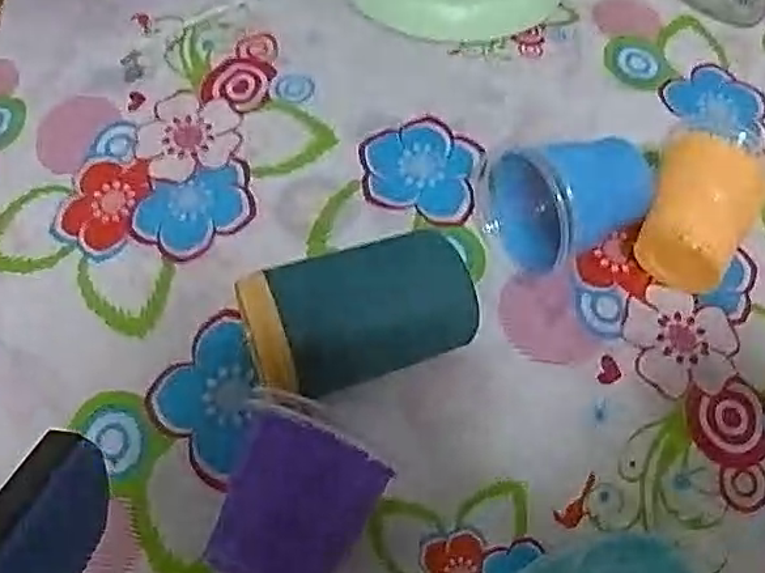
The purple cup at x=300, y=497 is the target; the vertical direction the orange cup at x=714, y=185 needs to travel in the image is down.
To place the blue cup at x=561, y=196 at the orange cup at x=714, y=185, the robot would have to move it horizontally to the right in the image.
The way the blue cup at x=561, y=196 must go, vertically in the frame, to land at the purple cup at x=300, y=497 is down.
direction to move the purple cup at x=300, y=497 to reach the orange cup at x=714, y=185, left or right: right
